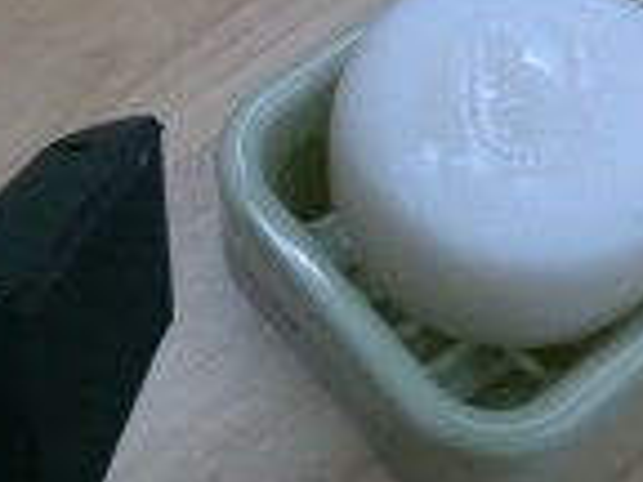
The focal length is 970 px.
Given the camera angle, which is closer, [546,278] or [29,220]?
[29,220]

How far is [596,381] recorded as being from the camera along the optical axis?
6.22 inches

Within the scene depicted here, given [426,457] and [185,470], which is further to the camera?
[185,470]

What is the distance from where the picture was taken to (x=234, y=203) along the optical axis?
6.75 inches

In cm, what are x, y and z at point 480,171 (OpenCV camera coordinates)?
(2.5, -1.1, 15.0)

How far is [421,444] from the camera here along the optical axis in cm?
15.9

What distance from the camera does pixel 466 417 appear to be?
0.155 m

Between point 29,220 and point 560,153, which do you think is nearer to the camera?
point 29,220

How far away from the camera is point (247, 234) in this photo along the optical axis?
17.2 cm

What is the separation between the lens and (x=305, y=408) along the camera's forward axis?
188 mm

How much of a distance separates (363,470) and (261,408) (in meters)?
0.022

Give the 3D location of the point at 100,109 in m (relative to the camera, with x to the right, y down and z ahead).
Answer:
(-0.049, -0.030, 0.216)

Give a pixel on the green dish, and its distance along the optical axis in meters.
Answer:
[600, 408], 0.157 meters

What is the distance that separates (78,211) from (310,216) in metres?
0.112

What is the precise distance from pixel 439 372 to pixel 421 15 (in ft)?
0.198

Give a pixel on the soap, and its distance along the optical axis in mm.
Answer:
(520,149), 151 mm

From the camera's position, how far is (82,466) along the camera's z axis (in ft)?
0.263

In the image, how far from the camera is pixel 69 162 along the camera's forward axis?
3.45 inches

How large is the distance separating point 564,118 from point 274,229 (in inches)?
2.07
